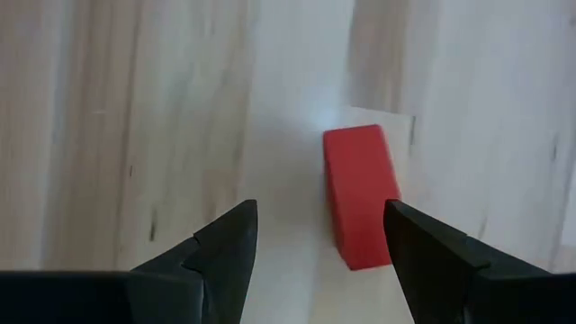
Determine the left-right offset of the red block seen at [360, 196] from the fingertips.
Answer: Compared with the fingertips, the red block seen at [360, 196] sits off to the side by 2.1 centimetres to the right.
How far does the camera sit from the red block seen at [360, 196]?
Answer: The distance between the lens and the red block seen at [360, 196] is 13.5 centimetres.
